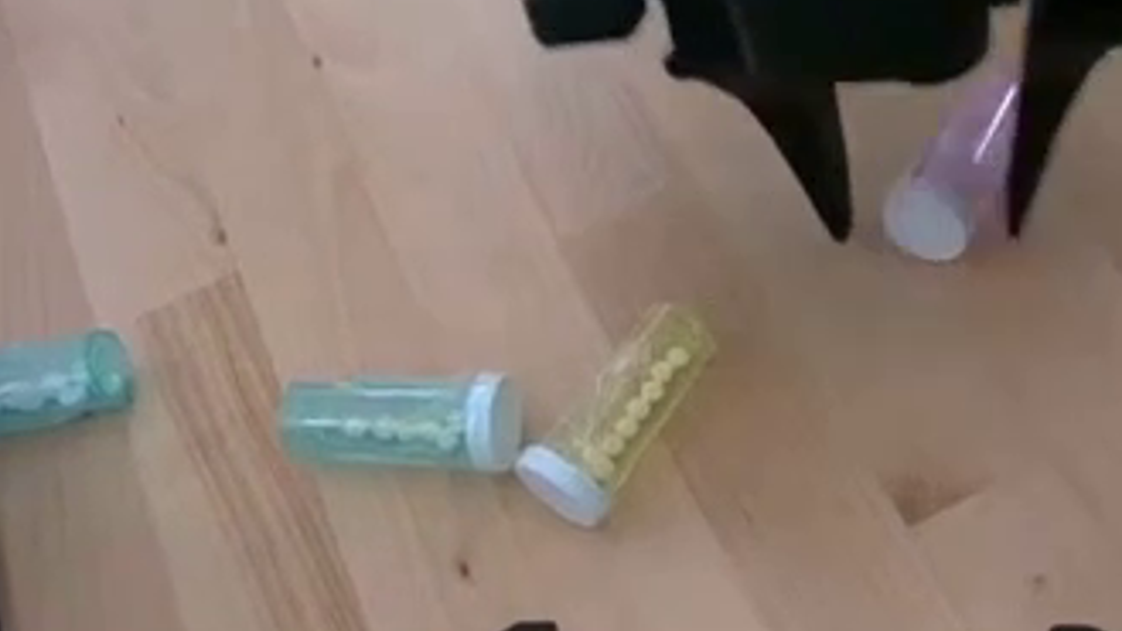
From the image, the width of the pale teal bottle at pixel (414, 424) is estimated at 0.9 inches.
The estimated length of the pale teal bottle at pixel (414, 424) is 2.6 inches.
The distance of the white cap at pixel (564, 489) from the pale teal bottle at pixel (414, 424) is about 1.9 inches.
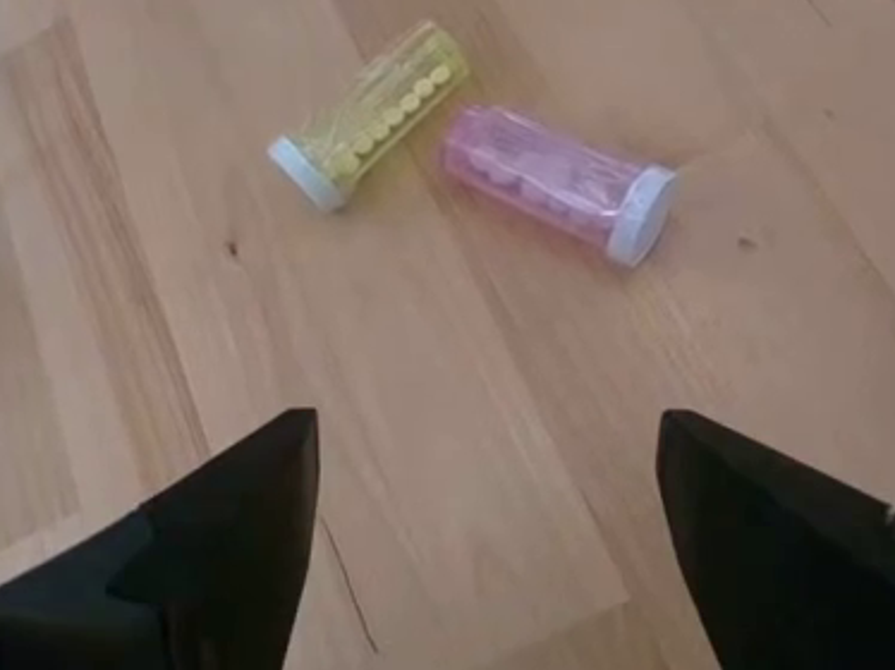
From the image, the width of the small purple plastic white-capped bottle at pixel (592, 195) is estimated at 0.9 inches.
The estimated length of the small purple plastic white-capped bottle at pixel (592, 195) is 2.5 inches.
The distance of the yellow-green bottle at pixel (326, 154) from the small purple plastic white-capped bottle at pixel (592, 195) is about 3.1 inches.
